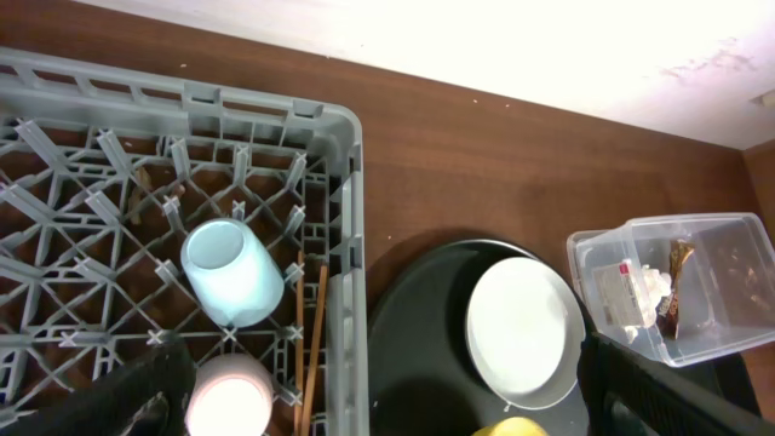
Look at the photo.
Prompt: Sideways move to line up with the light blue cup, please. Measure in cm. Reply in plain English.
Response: From here, 12.0 centimetres to the left.

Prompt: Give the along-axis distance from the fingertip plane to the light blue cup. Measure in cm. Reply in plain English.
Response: Estimated 18.2 centimetres.

